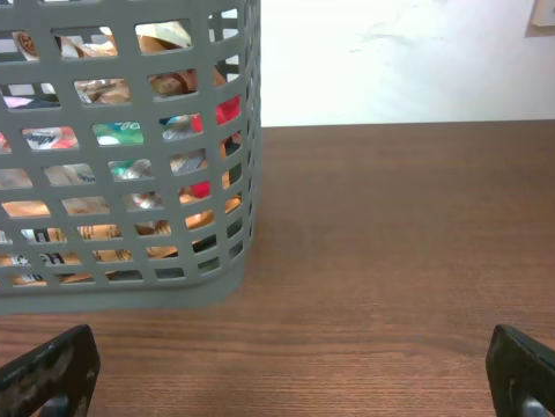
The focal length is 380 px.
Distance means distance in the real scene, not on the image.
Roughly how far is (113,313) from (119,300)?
0.014m

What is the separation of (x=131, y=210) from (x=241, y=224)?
82mm

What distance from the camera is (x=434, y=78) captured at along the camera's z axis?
0.557 m

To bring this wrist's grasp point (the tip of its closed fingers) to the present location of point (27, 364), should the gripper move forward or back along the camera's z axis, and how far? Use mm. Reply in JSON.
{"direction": "back", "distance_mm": 23}

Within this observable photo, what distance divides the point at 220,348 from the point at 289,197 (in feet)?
0.680

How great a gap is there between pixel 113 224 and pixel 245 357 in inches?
5.18

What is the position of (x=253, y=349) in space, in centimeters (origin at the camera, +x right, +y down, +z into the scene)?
(-1.7, 10.5, 28.1)

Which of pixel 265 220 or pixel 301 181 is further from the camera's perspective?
pixel 301 181

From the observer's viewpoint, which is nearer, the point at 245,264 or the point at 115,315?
the point at 115,315

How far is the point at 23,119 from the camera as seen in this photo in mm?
200

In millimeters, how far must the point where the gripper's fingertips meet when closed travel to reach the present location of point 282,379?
185

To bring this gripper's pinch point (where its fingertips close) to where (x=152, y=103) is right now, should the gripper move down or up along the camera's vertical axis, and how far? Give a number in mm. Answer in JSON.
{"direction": "up", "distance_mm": 90}

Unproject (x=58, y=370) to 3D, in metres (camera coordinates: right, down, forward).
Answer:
(-0.045, 0.033, 0.079)

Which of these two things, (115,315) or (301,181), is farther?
(301,181)

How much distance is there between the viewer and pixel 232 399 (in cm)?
25.1

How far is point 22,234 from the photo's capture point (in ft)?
0.847

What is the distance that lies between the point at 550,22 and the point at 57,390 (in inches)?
26.50

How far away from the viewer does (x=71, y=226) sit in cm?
25.1

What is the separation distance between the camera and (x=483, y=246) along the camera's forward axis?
352 millimetres

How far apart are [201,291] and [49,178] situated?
0.137 meters

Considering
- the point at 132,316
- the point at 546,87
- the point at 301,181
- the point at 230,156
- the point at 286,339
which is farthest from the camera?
the point at 546,87

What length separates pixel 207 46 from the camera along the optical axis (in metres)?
0.189

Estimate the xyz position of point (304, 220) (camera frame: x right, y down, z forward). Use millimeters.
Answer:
(30, 13, 404)

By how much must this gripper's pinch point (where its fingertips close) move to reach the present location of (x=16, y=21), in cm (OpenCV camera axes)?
(-12.1, -11.8, 7.7)

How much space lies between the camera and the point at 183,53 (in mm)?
188

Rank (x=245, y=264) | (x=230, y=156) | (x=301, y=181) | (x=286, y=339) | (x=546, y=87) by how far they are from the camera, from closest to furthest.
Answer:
(x=230, y=156)
(x=286, y=339)
(x=245, y=264)
(x=301, y=181)
(x=546, y=87)

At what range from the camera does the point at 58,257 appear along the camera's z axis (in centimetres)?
28.1
